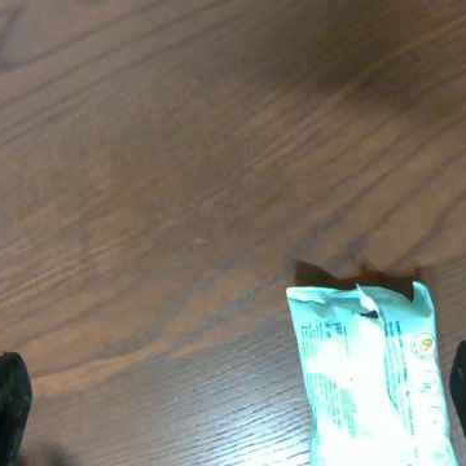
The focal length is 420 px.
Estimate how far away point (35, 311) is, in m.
0.305
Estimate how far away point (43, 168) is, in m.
0.306
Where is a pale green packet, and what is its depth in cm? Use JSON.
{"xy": [365, 332], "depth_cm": 21.8}
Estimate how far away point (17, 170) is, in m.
0.313
